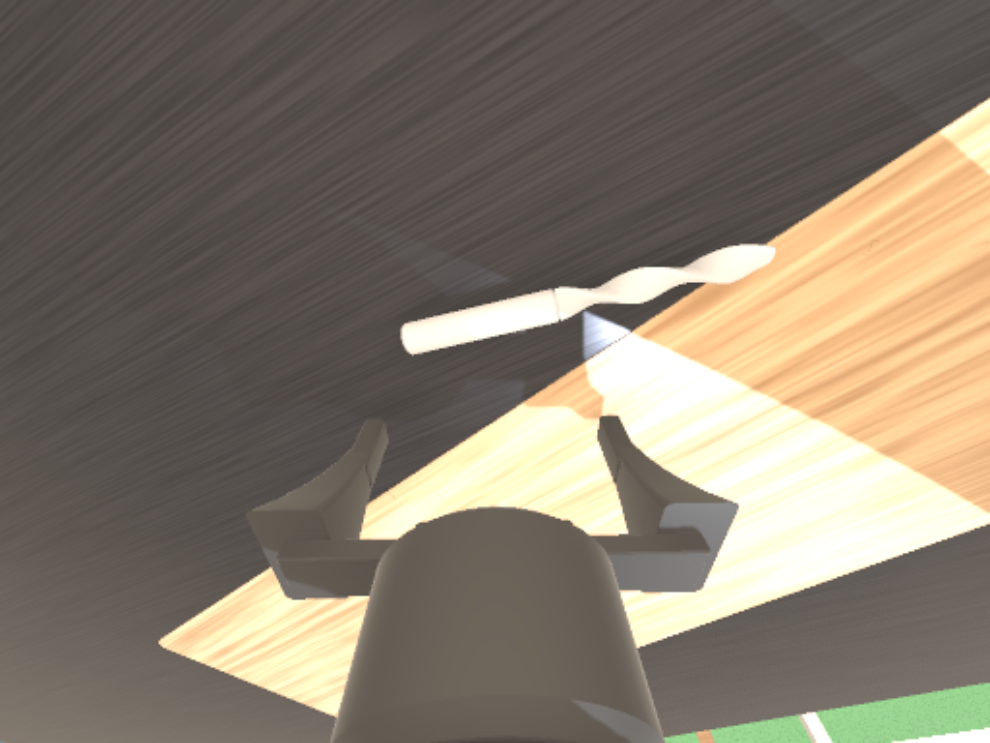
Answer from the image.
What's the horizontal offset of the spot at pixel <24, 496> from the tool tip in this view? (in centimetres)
Measured left/right from the fingertips, the spot at pixel <24, 496> sits 23.5 cm to the left.

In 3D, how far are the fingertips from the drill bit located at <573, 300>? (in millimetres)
Measured from the fingertips, the drill bit located at <573, 300> is 61 mm away.

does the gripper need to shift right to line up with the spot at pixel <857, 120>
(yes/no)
Yes.

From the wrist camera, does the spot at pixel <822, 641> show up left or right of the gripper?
With respect to the fingers, the spot at pixel <822, 641> is located on the right.

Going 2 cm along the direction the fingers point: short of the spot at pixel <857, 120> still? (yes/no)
No.

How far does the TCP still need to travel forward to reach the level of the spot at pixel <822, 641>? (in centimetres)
For the fingertips to be even with the spot at pixel <822, 641>, the arm must advance 0.7 cm.

